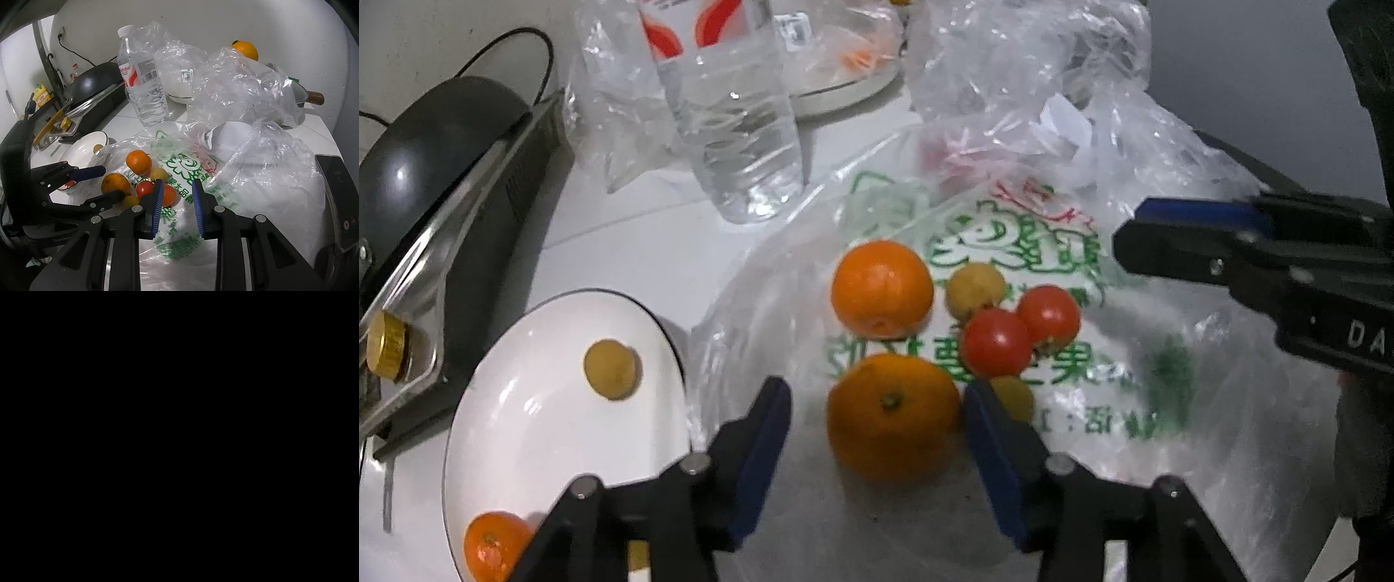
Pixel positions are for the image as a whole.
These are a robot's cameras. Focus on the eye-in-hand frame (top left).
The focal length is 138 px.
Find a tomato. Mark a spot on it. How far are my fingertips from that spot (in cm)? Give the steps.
Where the fingertips would meet: pixel (178, 184), depth ≈ 12.9 cm
Tomato: pixel (168, 195), depth ≈ 15.6 cm
Ahead = object depth - fingertip depth = 15.6 - 12.9 = 2.7 cm
Right of the fingertips ≈ -1.2 cm
Down from the fingertips ≈ 2.2 cm
Straight-line distance = sqrt(ahead^2 + right^2 + down^2) = sqrt(2.7^2 + (-1.2)^2 + 2.2^2) = 3.7 cm
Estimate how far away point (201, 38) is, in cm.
39.3
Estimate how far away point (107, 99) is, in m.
0.40
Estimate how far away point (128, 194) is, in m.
0.18
